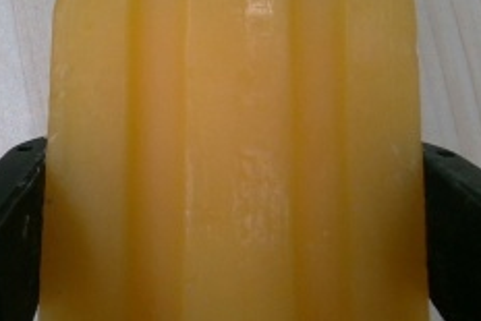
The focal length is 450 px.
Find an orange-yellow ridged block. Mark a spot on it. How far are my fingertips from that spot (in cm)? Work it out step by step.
Where the fingertips would meet: at (217, 154), depth ≈ 11.2 cm
Orange-yellow ridged block: at (235, 255), depth ≈ 7.6 cm
Forward = object depth - fingertip depth = 7.6 - 11.2 = -3.6 cm
Right of the fingertips ≈ 0.0 cm
Down from the fingertips ≈ 1.5 cm
Total distance = √(forward² + right² + down²) = √((-3.6)² + 0.0² + 1.5²) = 3.9 cm
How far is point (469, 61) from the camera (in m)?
0.17
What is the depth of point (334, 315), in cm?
7.6
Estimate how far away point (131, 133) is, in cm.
8.0
